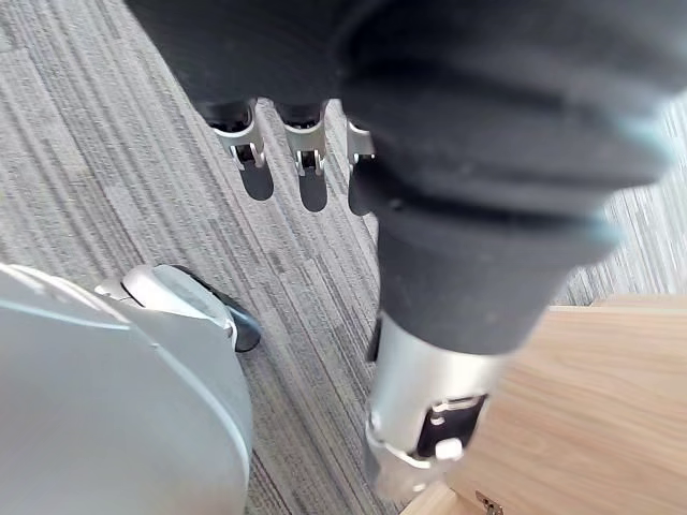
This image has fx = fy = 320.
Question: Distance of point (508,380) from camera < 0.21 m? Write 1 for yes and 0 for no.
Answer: 0

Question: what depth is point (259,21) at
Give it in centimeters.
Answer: Approx. 5.2 cm

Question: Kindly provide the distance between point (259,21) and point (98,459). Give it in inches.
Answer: Approx. 6.8 in

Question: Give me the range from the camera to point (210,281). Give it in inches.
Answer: Approx. 22.3 in

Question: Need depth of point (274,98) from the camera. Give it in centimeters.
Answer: Approx. 7.1 cm

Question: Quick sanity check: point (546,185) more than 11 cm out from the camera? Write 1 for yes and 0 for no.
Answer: 0

